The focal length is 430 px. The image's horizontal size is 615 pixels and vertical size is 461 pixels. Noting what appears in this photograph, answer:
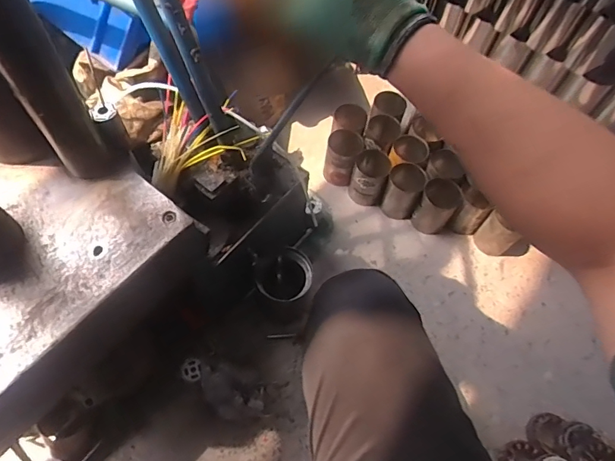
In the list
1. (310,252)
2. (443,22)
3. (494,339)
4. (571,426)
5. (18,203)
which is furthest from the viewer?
(443,22)

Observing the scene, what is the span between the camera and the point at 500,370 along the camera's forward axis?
3.201ft

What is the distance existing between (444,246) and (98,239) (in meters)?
0.82

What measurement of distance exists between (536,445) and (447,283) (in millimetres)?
380

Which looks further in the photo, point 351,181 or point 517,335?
point 351,181

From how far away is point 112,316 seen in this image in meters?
0.88

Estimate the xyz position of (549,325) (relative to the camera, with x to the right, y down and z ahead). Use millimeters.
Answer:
(565, 221, 1011)

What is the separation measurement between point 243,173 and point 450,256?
0.61 meters

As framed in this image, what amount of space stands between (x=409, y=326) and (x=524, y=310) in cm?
64.4

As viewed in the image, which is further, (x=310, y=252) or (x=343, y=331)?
(x=310, y=252)

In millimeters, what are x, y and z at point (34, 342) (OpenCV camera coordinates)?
(-333, 137, 530)

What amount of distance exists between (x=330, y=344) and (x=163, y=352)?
541mm

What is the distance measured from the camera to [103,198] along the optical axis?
0.63m

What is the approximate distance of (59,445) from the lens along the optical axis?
32.30 inches

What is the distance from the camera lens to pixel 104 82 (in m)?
0.81

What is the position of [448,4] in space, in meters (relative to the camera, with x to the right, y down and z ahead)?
(0.468, -0.750, 1.441)

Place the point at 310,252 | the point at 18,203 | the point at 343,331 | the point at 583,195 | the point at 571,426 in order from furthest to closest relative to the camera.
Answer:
1. the point at 310,252
2. the point at 571,426
3. the point at 18,203
4. the point at 343,331
5. the point at 583,195

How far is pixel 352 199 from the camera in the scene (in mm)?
1172

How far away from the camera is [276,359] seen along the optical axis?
96.9 centimetres

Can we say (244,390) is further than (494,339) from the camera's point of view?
No

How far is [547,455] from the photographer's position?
2.776 feet

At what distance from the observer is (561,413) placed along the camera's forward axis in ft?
3.07

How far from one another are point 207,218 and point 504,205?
53.6 cm
